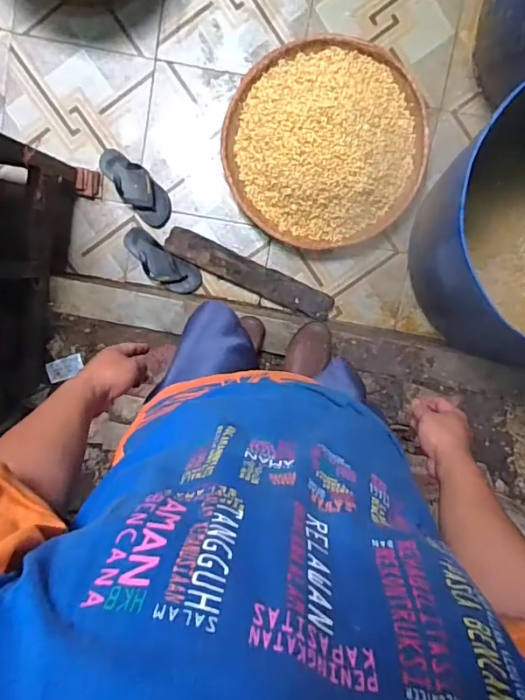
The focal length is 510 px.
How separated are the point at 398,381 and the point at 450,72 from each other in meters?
0.859

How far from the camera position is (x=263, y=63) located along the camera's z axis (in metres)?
1.356

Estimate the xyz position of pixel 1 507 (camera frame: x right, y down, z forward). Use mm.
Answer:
(-192, 115, 373)

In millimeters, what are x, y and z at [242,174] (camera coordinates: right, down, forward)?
(-55, -487, 1412)

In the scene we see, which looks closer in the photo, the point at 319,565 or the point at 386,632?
the point at 386,632

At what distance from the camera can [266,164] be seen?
4.461 ft

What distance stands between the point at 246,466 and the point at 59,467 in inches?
8.42

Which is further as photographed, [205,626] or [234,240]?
[234,240]

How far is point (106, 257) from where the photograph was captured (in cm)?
149.5

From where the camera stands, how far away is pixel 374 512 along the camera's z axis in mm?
375

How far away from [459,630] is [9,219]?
1.239 m

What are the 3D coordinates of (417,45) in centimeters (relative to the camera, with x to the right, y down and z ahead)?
(42.5, -83.5, 139.3)

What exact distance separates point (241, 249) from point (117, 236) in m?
0.362

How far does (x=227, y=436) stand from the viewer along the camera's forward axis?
39.3 cm

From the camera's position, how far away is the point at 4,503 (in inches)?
14.90

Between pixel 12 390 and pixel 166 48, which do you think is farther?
pixel 166 48

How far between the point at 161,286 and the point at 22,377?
44.5 centimetres

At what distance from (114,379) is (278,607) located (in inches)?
16.70

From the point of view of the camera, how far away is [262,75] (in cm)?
137.6

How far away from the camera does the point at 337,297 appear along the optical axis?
1.494 m

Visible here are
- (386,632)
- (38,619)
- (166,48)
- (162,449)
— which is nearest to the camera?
(38,619)

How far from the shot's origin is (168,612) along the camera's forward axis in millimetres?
231

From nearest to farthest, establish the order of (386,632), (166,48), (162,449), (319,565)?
1. (386,632)
2. (319,565)
3. (162,449)
4. (166,48)
